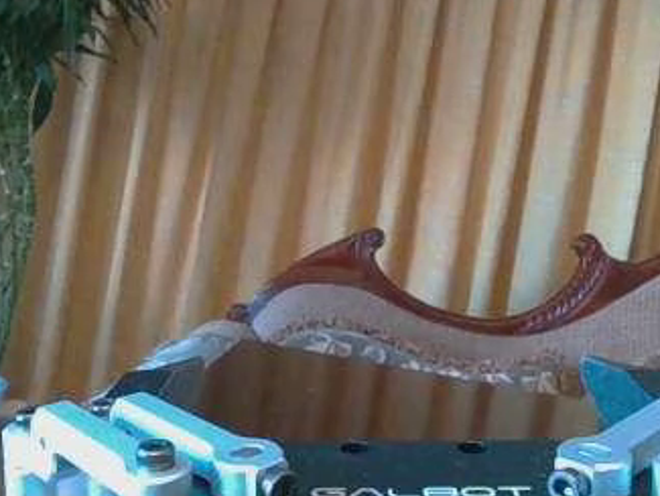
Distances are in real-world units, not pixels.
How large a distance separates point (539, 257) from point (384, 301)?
748 mm

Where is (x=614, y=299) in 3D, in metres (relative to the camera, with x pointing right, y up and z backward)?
(0.745, -0.135, -2.085)

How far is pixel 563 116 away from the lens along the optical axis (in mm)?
2562

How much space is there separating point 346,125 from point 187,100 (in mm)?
542

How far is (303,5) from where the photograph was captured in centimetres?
262.3

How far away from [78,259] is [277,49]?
3.208 ft

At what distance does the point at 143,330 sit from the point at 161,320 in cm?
7.2

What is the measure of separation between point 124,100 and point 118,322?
0.751m

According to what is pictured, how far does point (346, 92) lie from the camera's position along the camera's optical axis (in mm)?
2631

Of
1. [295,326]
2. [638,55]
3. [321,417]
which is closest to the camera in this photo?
[321,417]

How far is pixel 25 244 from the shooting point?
7.045ft

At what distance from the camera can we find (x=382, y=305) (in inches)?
82.15

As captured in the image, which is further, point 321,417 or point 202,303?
point 202,303

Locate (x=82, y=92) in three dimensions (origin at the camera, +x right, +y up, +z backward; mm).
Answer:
(-839, 529, -2704)

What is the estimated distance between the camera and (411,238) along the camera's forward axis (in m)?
2.651

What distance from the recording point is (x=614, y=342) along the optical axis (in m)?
2.022

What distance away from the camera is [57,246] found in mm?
2735

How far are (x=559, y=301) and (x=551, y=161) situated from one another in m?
0.651

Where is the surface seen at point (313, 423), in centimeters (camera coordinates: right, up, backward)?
(-1.4, -15.2, -70.9)

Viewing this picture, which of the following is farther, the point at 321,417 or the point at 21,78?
the point at 21,78

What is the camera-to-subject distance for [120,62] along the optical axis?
2.693 metres

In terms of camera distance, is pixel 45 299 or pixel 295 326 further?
pixel 45 299

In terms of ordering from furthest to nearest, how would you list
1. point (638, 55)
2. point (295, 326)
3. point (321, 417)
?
point (638, 55) > point (295, 326) > point (321, 417)
